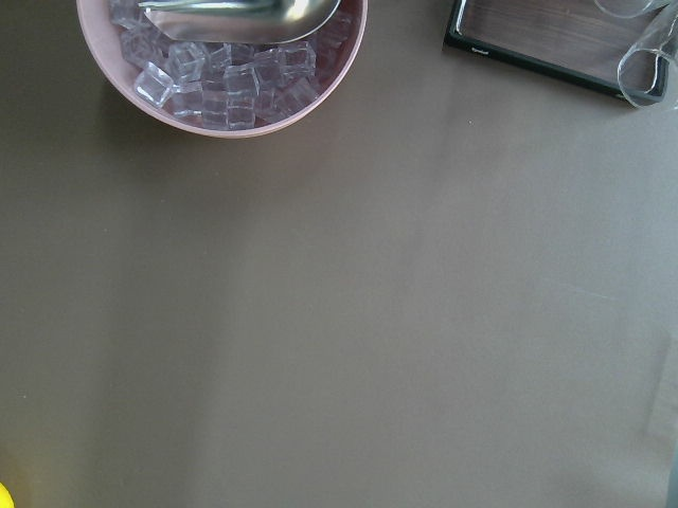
What is the Euclidean distance between the point at 50,344 and the point at 584,476 in m?
Answer:
0.50
Tell me the distance from the camera to the point at 584,476. Report lengths in m.
Answer:
0.46
How far is the point at 376,489 from where the picture was taken in m?
Answer:
0.44
